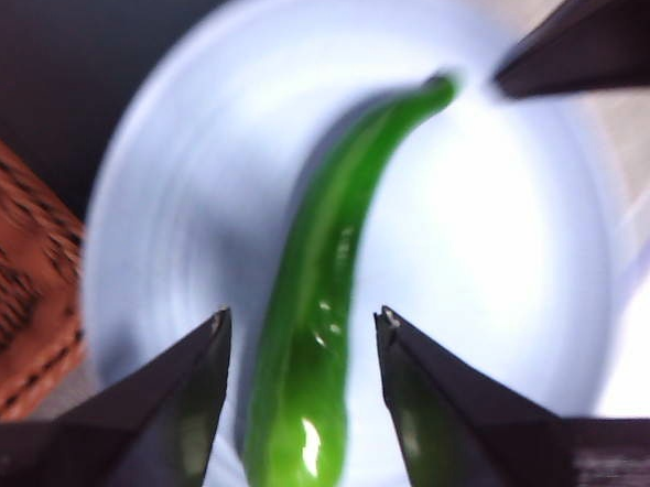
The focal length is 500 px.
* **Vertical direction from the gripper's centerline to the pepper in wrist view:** Down
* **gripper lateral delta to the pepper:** Left: 0.4 cm
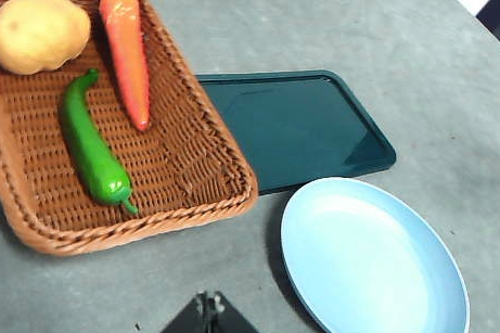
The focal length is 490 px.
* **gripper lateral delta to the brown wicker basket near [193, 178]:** Left: 1.4 cm
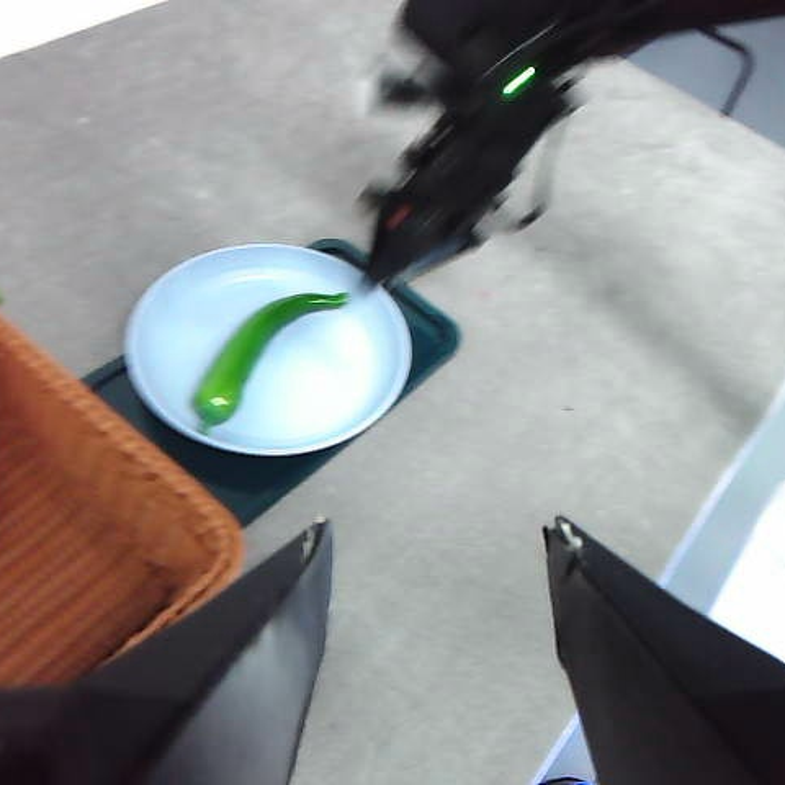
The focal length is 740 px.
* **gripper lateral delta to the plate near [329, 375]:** Left: 8.6 cm
